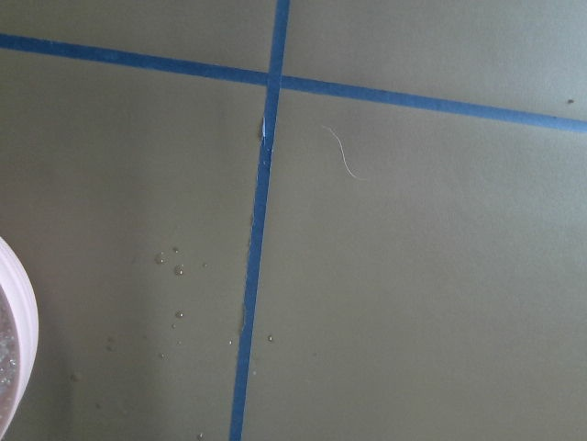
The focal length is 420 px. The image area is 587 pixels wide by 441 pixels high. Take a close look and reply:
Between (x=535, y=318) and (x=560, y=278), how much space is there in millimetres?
43

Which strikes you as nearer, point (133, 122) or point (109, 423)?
point (133, 122)

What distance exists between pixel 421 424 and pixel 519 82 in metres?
0.312

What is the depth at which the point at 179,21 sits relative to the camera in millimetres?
312

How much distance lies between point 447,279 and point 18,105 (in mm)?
363

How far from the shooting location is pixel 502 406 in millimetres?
393

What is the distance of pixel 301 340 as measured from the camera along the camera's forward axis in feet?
1.167

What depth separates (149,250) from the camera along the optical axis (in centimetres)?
32.8

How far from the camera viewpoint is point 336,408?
0.368m

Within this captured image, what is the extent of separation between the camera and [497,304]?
380 mm

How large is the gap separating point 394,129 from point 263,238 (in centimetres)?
13.9

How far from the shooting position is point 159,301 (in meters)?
0.334

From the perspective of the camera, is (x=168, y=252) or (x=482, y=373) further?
(x=482, y=373)

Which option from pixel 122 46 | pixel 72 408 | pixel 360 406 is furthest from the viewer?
pixel 360 406

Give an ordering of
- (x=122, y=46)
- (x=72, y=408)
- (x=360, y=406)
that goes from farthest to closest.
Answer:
(x=360, y=406) → (x=72, y=408) → (x=122, y=46)

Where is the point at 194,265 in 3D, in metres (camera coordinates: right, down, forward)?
(-0.079, 0.037, 0.335)

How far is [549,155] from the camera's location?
1.217ft

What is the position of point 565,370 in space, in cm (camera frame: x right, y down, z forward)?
(25.6, 14.3, 39.9)

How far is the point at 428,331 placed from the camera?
373 millimetres

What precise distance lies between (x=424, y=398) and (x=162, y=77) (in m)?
0.347

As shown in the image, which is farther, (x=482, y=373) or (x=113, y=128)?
(x=482, y=373)

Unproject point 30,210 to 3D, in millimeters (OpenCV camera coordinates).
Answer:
(-194, -6, 311)

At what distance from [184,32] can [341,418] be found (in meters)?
0.339
